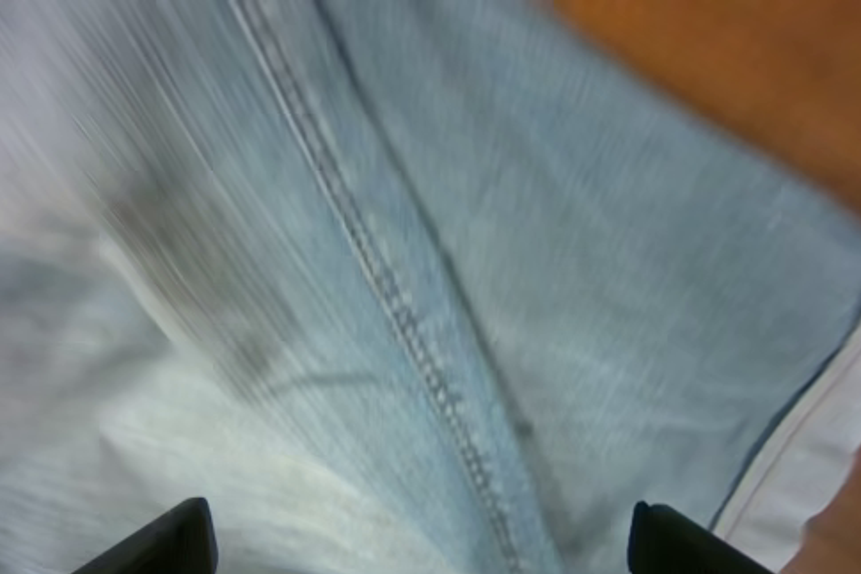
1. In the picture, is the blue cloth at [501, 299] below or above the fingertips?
above
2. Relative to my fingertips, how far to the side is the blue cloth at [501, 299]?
right: 2.2 cm
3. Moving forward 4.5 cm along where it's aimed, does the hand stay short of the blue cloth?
yes
